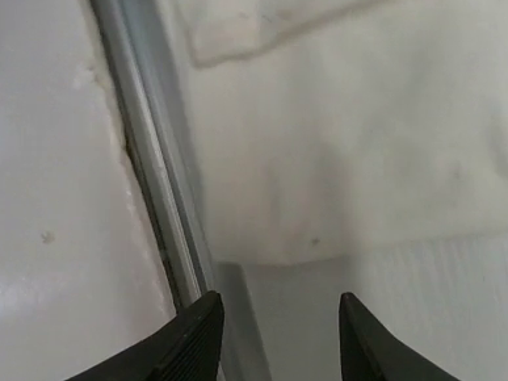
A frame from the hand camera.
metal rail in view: yes
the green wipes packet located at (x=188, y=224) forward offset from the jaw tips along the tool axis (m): not visible
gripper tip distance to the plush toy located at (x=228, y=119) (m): plush toy not visible
